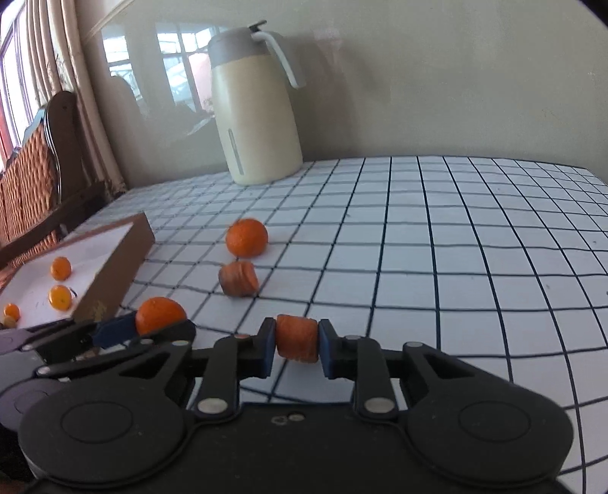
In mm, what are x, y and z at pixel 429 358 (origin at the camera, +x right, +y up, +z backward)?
(41, -31, -78)

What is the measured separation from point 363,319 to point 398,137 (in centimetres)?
40.2

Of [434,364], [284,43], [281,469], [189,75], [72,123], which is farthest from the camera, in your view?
[72,123]

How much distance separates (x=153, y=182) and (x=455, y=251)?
2.548 feet

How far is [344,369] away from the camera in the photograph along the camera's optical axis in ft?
0.300

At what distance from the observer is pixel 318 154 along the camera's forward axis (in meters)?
0.531

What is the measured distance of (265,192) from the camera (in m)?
0.429

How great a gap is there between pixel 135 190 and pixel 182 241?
47.8 centimetres

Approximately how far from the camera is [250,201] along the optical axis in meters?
0.413

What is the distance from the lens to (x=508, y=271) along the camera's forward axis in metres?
0.187

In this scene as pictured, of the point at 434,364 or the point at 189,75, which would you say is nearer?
the point at 434,364

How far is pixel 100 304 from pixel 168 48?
0.600 metres

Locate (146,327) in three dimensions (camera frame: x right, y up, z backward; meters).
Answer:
(-0.102, -0.046, -0.167)

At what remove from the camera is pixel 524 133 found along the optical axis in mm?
355

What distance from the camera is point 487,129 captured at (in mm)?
386

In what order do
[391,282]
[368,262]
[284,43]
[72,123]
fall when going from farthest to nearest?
[72,123], [284,43], [368,262], [391,282]

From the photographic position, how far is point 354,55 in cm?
39.7

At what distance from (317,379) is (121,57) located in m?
0.862

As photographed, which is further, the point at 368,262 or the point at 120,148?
the point at 120,148

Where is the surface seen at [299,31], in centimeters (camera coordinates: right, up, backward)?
(0.2, 41.6, -39.5)

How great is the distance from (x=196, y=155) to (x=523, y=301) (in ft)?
2.241

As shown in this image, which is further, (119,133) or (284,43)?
(119,133)

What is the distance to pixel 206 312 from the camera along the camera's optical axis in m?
0.229
